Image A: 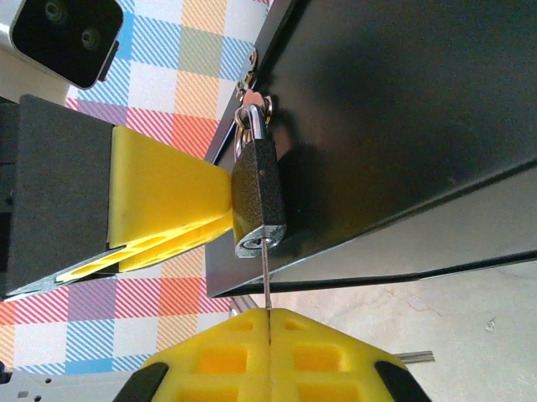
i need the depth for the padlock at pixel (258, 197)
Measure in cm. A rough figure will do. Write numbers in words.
Ten centimetres.
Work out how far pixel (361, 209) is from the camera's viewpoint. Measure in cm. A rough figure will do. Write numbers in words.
Seven centimetres.
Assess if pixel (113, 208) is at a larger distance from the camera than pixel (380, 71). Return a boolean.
True
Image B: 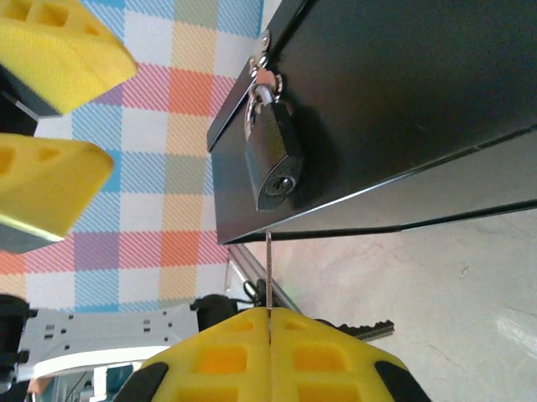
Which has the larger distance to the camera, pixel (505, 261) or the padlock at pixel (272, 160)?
Pixel (505, 261).
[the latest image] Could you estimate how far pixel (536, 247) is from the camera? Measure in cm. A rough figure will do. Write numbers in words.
Twenty centimetres.
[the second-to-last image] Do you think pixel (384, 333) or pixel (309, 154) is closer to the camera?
Pixel (309, 154).
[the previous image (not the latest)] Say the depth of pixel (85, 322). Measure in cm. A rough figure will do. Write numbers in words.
Sixty-six centimetres.
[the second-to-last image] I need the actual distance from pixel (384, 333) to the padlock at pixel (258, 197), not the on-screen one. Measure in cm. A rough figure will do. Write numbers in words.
Twenty-six centimetres.
